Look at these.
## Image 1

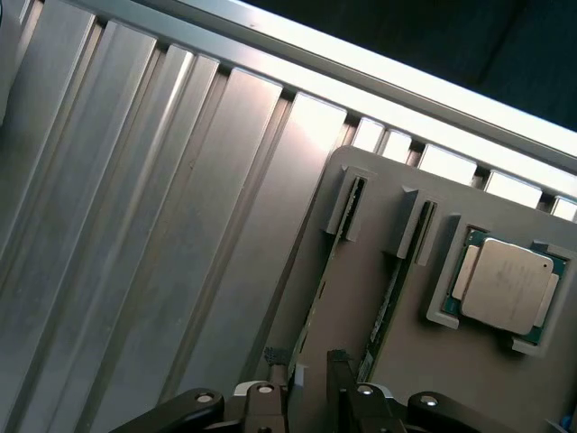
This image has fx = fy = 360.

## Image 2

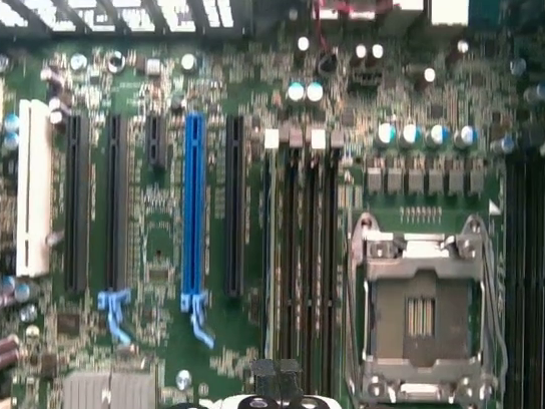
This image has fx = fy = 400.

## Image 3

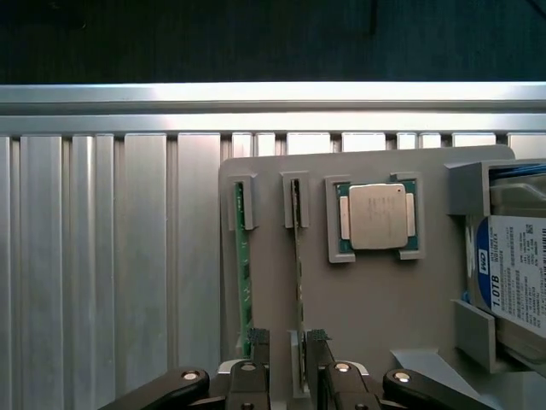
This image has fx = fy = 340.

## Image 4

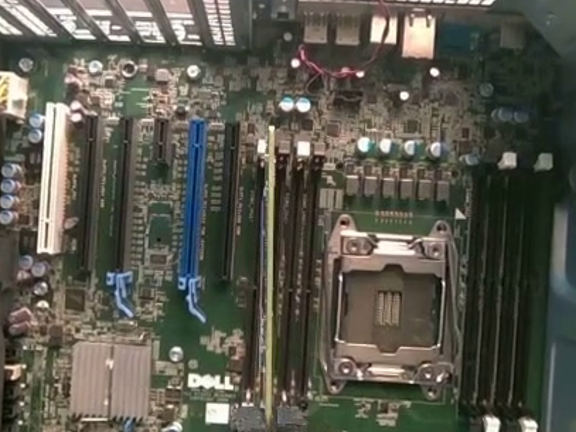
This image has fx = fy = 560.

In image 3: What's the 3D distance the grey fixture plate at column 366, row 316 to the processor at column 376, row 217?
7.1 cm
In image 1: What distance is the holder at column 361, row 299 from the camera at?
19.5 cm
